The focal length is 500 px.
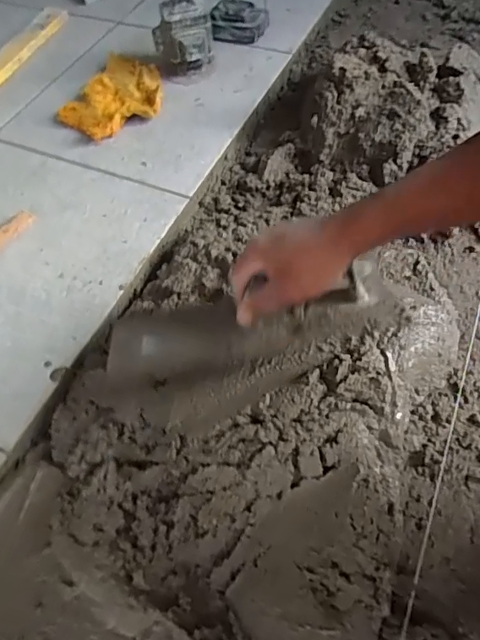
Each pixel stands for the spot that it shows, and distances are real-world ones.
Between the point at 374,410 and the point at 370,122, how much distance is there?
0.411 m

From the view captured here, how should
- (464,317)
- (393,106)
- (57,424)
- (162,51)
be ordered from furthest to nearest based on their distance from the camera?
(162,51)
(393,106)
(464,317)
(57,424)

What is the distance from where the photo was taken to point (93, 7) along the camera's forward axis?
40.65 inches

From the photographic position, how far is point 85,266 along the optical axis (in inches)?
26.35

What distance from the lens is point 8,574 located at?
19.25 inches

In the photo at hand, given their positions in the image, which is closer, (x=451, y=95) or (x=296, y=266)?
(x=296, y=266)

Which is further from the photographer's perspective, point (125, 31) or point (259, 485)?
point (125, 31)

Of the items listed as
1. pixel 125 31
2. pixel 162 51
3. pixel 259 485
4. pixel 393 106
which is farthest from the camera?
pixel 125 31

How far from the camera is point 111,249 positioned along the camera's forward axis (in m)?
0.681

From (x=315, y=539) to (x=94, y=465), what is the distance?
23.0cm

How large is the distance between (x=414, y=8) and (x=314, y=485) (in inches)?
39.29

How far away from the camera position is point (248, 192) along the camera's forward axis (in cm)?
75.7

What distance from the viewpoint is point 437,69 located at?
72.5cm

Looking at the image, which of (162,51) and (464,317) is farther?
(162,51)

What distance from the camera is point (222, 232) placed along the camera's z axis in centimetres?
65.9

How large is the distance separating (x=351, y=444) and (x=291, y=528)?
96 mm

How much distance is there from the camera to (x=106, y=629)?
1.500 ft

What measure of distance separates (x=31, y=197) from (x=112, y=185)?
0.126 m

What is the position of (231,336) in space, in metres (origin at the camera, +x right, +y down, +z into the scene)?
(-0.008, 0.015, 0.499)

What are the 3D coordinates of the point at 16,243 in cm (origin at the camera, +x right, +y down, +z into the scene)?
(-30.8, -10.7, 67.6)

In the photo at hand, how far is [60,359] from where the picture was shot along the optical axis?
59.9 cm

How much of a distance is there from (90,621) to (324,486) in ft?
0.771

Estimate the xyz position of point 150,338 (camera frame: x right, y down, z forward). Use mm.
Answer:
(-93, 17, 523)
